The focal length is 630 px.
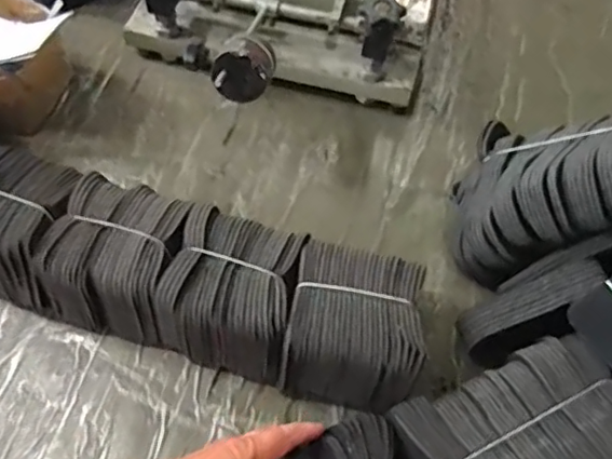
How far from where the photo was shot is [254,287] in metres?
0.561

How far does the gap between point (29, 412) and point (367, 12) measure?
523 millimetres

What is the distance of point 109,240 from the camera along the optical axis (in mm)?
577

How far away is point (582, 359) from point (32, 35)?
0.671 metres

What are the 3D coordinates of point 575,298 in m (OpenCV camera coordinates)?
(0.238, 0.061, 0.557)

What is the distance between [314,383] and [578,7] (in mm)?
681

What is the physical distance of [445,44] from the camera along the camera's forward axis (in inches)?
33.76

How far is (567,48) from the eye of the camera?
857mm

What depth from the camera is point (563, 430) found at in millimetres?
498

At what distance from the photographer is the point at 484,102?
801 millimetres

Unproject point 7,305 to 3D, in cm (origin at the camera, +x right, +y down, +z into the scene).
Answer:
(-29.8, 7.5, 63.0)

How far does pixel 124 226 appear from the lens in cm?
59.5

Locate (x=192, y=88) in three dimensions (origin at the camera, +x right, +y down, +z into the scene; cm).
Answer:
(-14.3, -17.8, 79.5)

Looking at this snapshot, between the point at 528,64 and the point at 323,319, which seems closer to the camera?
the point at 323,319

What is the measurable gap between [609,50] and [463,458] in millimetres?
622

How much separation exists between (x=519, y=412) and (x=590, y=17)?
0.629m

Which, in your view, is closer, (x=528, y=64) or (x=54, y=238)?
(x=54, y=238)

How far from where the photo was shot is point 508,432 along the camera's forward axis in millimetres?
503

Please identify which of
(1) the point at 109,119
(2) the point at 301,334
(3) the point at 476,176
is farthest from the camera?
(1) the point at 109,119

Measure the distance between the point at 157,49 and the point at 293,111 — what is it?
0.627 feet

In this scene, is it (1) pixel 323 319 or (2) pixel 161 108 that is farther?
(2) pixel 161 108

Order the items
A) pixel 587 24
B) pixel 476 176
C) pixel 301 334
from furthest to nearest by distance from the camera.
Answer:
pixel 587 24, pixel 476 176, pixel 301 334

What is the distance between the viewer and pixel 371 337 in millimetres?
533
